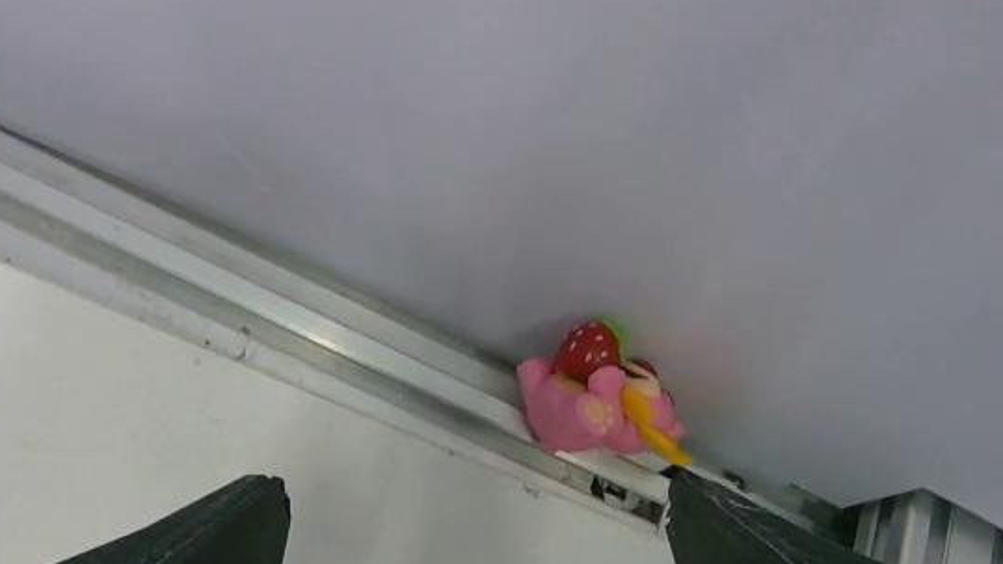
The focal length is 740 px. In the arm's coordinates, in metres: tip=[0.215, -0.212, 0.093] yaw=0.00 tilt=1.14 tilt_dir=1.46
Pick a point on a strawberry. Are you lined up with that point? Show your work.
Strawberry: pixel (588, 347)
Going straight down, the gripper lands at: (400, 503)
Error right in the picture ≈ 0.060 m
Error up in the picture ≈ 0.053 m
Picture right, in the arm's axes = (cos(yaw), sin(yaw)) = (cos(0.00), sin(0.00)) = (1.000, 0.000)
Picture up, in the arm's axes = (-sin(yaw), cos(yaw)) = (0.000, 1.000)
Move = error right × picture right + error up × picture up = 0.060 × (1.000, 0.000) + 0.053 × (0.000, 1.000) = (0.060, 0.053) m
Target = tip + move = (0.215, -0.212) + (0.060, 0.053) = (0.275, -0.159) m
Length of the move = √(0.060² + 0.053²) = 0.080 m
Lined up (within 0.02 m)? 0.080 ≥ 0.02, so no
